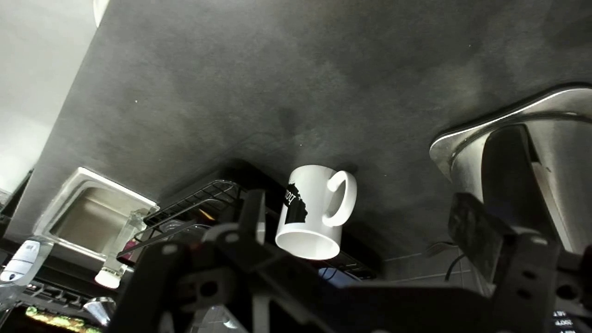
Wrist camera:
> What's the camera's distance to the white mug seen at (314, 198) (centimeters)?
44.9 cm
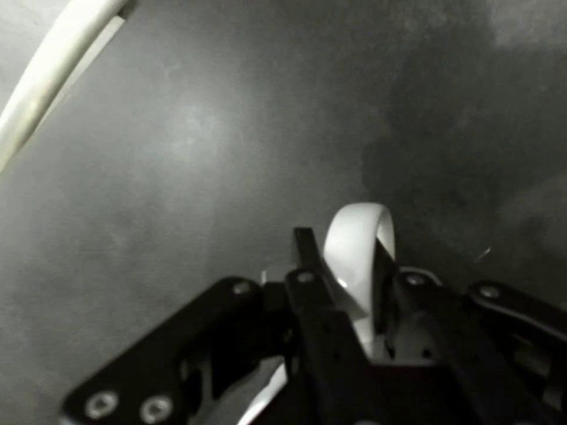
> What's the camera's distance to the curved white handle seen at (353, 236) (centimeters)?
15.1 cm
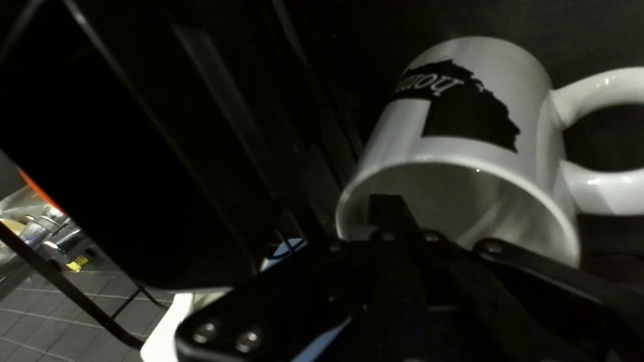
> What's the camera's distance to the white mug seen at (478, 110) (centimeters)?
14.0 cm
